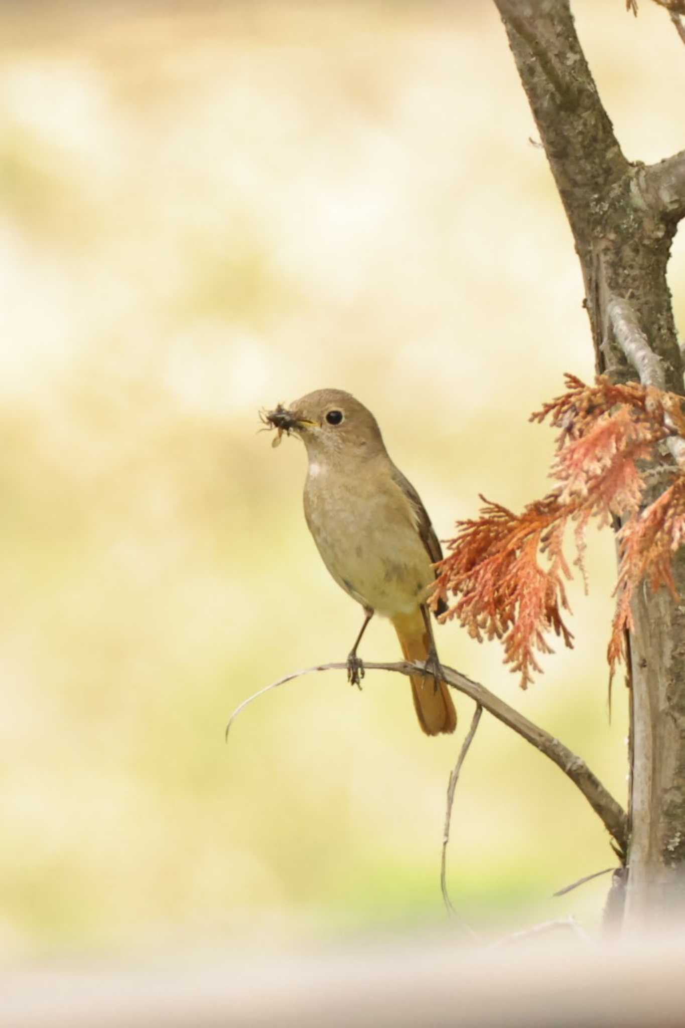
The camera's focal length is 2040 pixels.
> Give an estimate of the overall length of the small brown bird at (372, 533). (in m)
0.151 m.
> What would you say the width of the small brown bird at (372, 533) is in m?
0.048 m.
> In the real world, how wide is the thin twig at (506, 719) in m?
0.006 m.
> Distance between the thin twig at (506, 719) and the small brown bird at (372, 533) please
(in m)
0.185 m.
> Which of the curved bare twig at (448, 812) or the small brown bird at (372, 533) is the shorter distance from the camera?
The curved bare twig.
